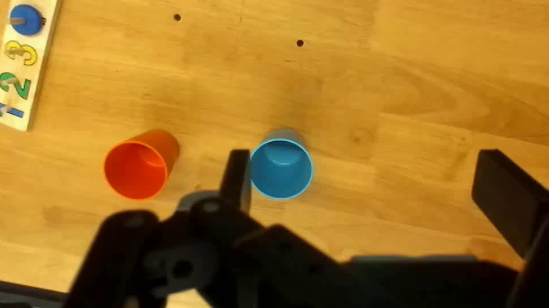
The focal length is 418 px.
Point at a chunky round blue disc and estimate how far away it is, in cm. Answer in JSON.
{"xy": [30, 24], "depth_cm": 53.3}
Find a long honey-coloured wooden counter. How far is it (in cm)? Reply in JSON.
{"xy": [438, 37], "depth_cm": 52.4}
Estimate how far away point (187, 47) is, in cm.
54.5
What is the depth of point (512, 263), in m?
0.598
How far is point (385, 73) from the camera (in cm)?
53.9
